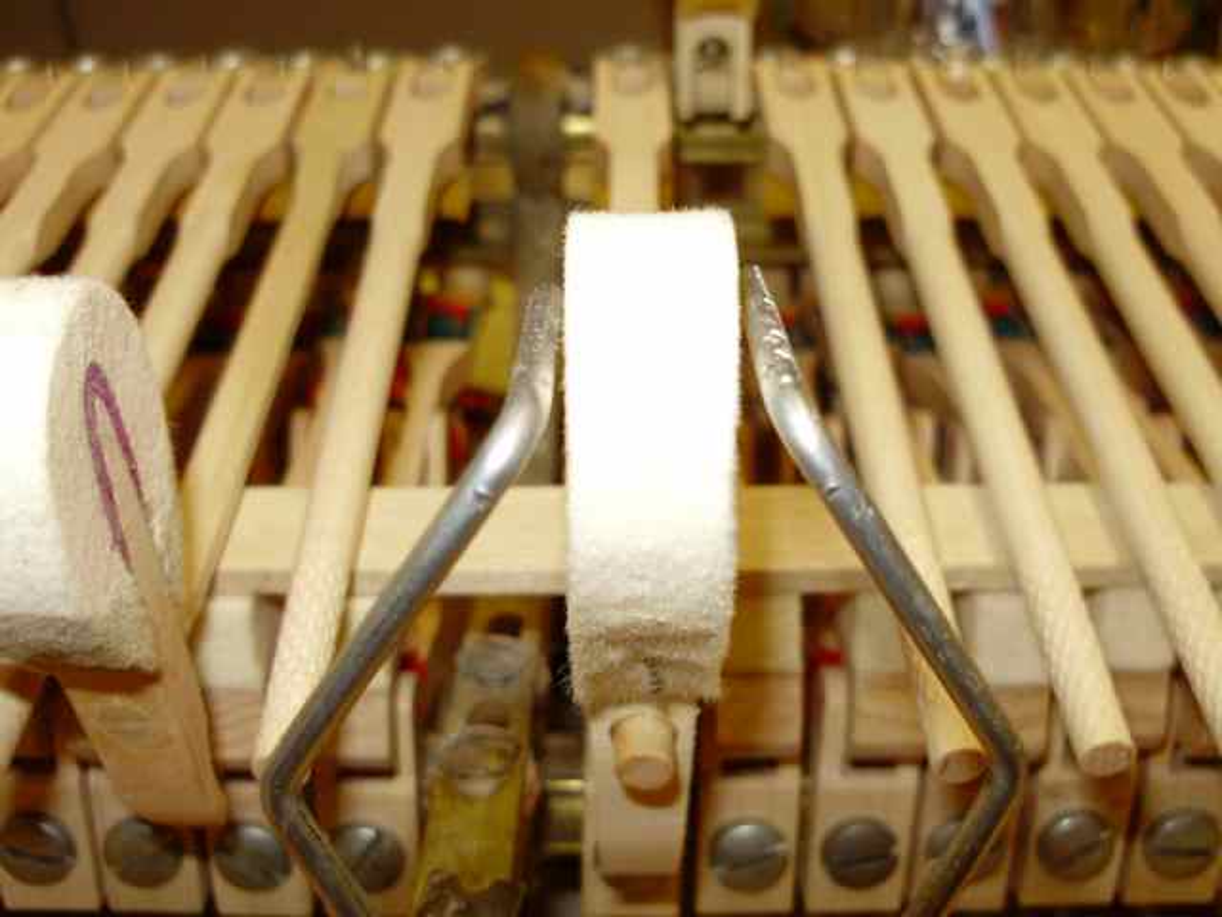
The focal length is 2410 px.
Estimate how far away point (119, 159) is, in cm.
28.0
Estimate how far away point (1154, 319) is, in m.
0.24
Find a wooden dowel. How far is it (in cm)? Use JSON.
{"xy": [865, 365], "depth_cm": 23.6}
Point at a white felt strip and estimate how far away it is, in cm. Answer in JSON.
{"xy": [650, 451], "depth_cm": 17.1}
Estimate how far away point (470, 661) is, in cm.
24.5
